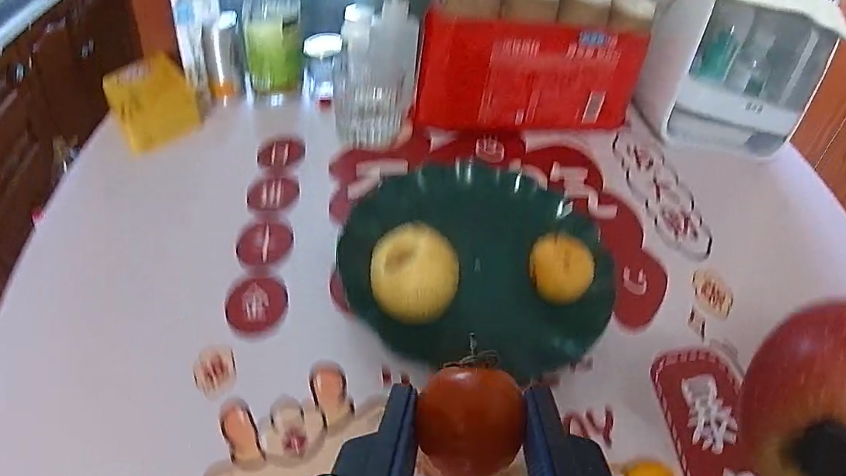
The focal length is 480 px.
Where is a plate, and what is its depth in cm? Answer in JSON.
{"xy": [466, 313], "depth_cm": 38.7}
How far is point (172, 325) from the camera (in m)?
0.345
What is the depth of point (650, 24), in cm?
48.6
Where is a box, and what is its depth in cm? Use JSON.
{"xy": [528, 79], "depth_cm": 50.0}
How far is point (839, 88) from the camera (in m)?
1.515
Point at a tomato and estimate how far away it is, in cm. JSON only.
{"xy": [470, 425], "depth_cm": 11.1}
